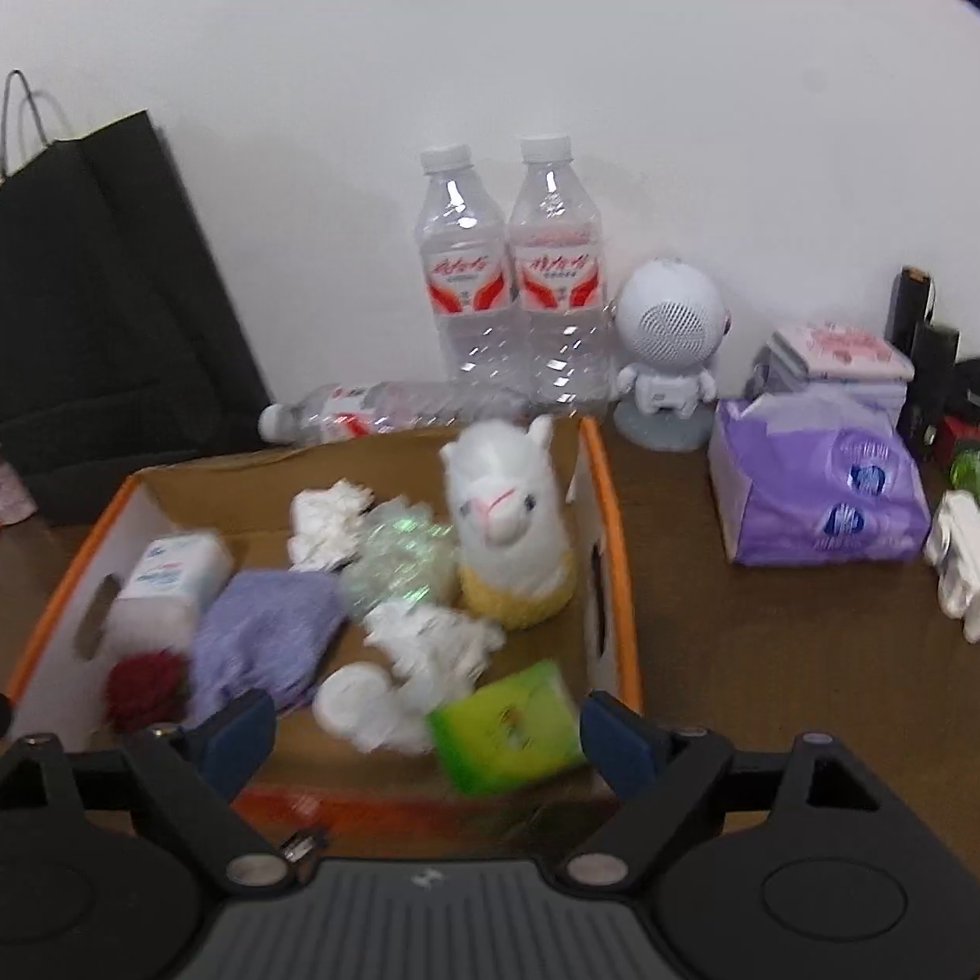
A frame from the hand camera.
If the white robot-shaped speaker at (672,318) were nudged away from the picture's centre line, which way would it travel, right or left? Right.
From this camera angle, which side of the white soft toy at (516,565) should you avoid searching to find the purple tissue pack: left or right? Left.
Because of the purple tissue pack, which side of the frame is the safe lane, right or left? Left.
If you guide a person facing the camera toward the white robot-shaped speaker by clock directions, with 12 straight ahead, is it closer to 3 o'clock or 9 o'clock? 9 o'clock.
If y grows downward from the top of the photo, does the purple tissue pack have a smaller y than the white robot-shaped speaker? No.
